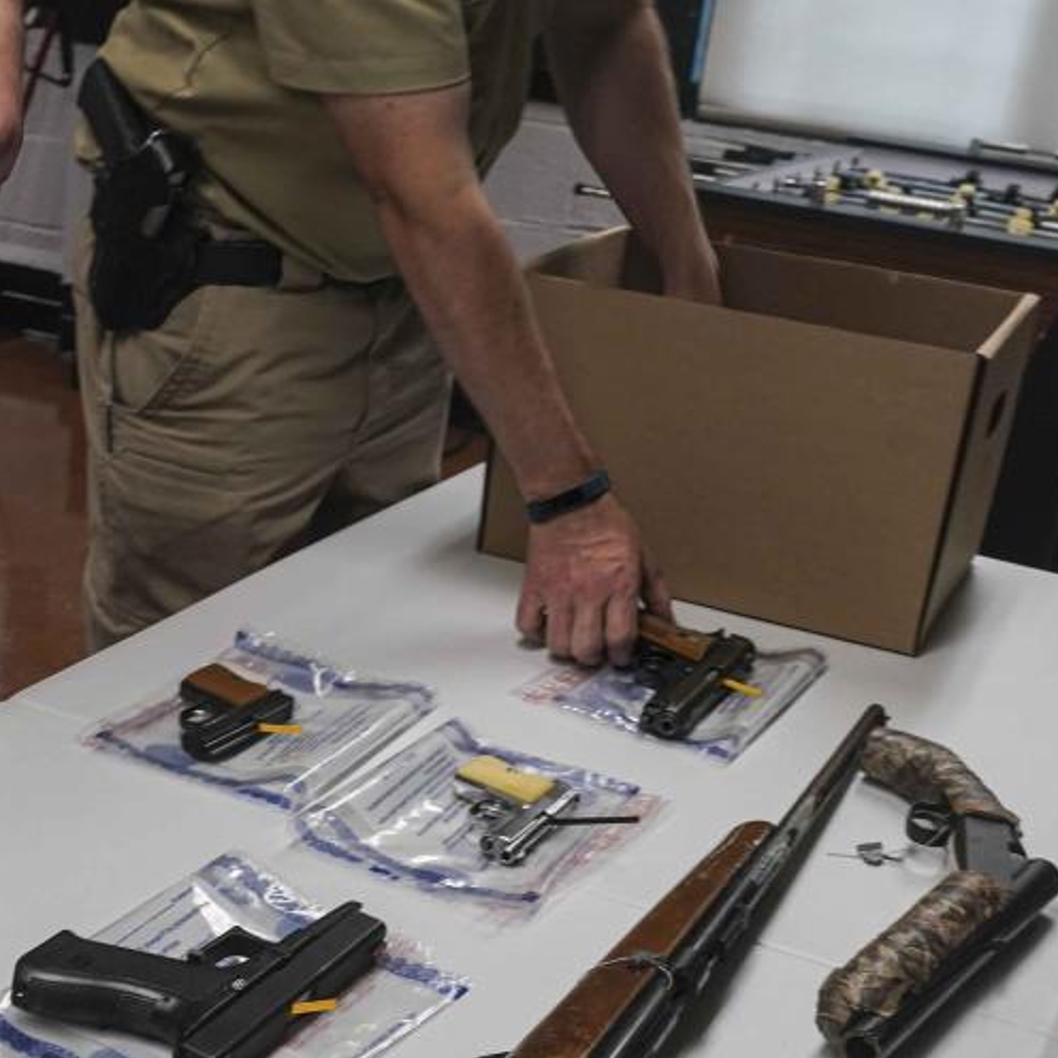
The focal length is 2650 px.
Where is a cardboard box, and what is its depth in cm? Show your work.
Location: (786, 425)
Edge pixels: (553, 357), (988, 485)
Size in pixels = √((988 − 553)² + (485 − 357)²) = 453 px
Real size ≈ 33.7 cm
Depth = focal length × real size ÷ size in pixels = 2650 × 33.7 ÷ 453 = 197.1 cm
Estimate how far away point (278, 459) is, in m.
2.318
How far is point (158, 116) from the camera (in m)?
2.264
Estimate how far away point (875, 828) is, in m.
1.720
